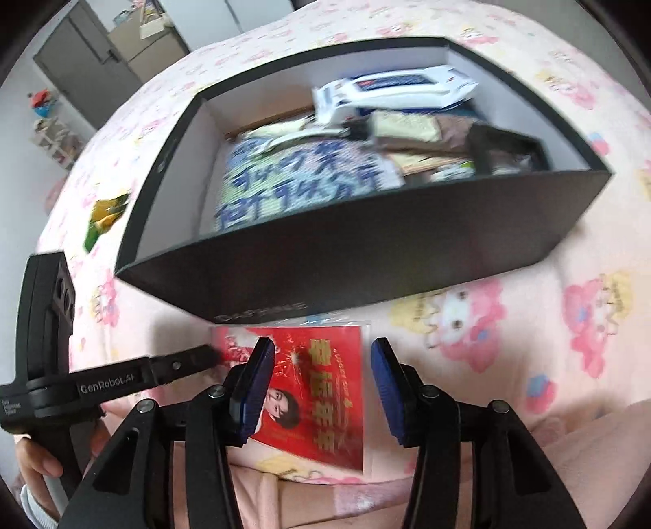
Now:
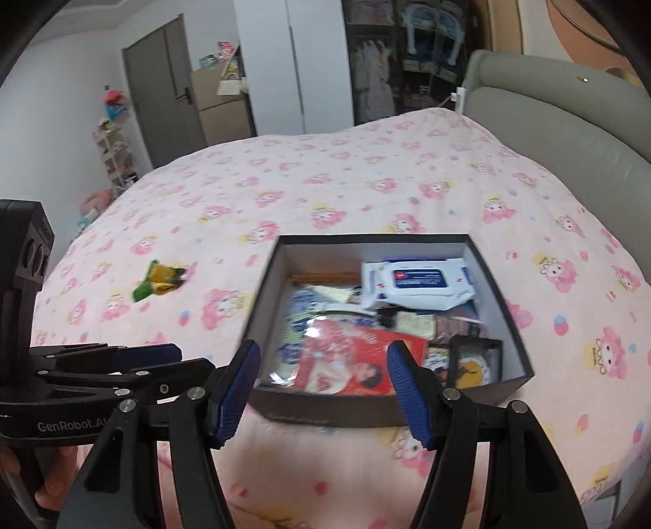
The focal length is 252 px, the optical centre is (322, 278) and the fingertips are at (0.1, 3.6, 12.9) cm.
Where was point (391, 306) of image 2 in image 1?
[361, 113]
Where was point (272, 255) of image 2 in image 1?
[189, 111]
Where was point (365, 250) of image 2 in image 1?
[312, 72]
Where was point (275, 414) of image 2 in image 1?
[224, 315]
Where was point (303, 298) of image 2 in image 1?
[244, 149]
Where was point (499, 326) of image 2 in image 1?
[530, 122]
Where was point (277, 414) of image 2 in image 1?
[227, 314]
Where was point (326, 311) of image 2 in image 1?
[272, 148]
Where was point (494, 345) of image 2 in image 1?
[531, 145]
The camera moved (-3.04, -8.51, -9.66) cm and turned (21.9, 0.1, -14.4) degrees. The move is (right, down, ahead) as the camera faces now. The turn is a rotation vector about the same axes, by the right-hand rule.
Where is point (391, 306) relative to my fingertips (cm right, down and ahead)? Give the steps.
In image 1: (361, 113)
Lens distortion: too large to triangulate
Estimated depth ~ 30.5 cm
Right of the camera ~ 8.6 cm
Down from the camera ~ 3.5 cm
Offset = (right, down, depth) - fingertips = (8.6, 3.5, 30.5) - (0.1, 3.6, 12.9) = (8.5, -0.1, 17.6) cm
Is that point where the fingertips would close? no
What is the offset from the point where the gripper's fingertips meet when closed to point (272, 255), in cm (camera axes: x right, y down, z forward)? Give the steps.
In image 1: (189, 111)
Lens distortion: too large to triangulate
Estimated depth ~ 34.3 cm
Right of the camera = (x - centre x) * depth / focal length = (272 - 322) * 34.3 / 252 = -6.8 cm
Down from the camera = (y - centre y) * depth / focal length = (255 - 278) * 34.3 / 252 = -3.1 cm
Offset = (right, down, depth) - fingertips = (-6.8, -3.1, 34.3) - (0.1, 3.6, 12.9) = (-6.9, -6.7, 21.4) cm
Is that point where the fingertips would close? no
